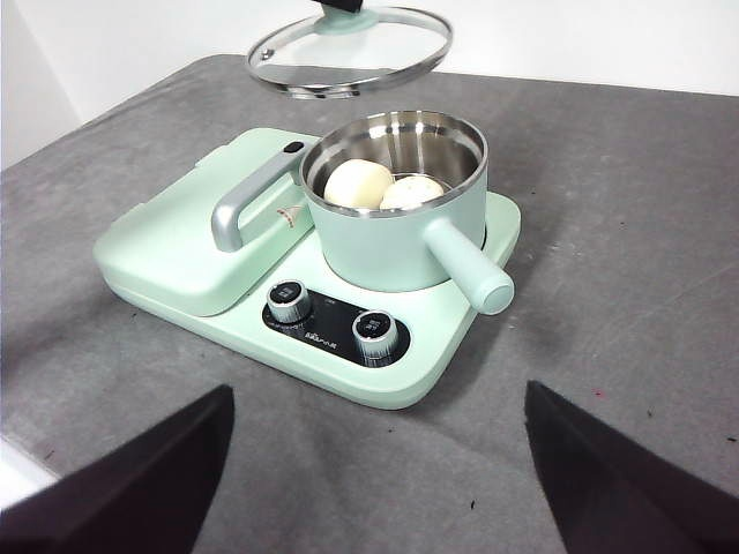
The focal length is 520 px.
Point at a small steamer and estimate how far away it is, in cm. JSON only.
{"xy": [394, 247], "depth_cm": 40.0}
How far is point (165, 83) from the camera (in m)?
1.014
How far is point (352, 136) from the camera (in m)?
0.469
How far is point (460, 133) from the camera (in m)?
0.446
